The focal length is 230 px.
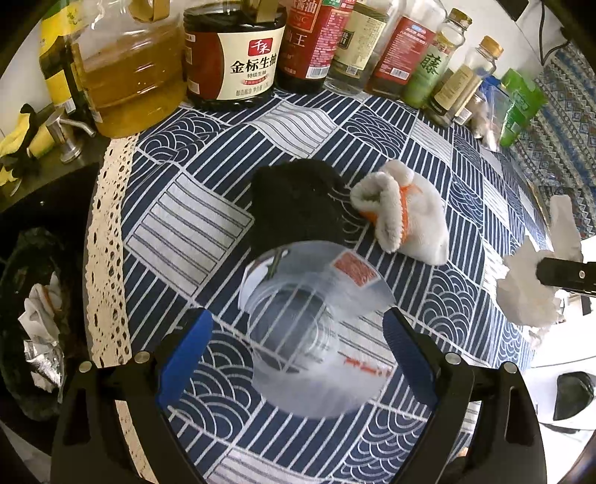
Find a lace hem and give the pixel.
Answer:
(108, 253)

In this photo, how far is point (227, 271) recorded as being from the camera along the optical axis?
0.148 m

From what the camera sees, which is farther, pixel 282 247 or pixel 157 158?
pixel 157 158

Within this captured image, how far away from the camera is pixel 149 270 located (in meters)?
0.135

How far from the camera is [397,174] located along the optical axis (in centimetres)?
15.4

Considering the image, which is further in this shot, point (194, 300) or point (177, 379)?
point (194, 300)

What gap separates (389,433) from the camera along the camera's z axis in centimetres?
12.6

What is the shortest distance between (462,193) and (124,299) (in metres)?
0.373

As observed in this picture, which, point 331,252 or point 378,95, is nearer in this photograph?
point 331,252

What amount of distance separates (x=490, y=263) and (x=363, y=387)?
218 mm

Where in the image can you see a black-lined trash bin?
(34, 320)

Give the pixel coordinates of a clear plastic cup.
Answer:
(316,327)

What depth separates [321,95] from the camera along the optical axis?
0.800 ft

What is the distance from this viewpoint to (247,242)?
158 mm

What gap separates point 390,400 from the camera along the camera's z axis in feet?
0.448

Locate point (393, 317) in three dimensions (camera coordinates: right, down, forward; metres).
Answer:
(0.046, 0.033, 0.102)

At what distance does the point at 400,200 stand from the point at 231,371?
0.523 ft

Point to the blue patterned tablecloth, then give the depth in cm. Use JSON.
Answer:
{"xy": [194, 223], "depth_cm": 15.4}

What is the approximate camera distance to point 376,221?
16.7 cm

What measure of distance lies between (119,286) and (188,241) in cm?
6.4

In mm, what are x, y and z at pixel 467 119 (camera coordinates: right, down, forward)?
(333, -256, 309)
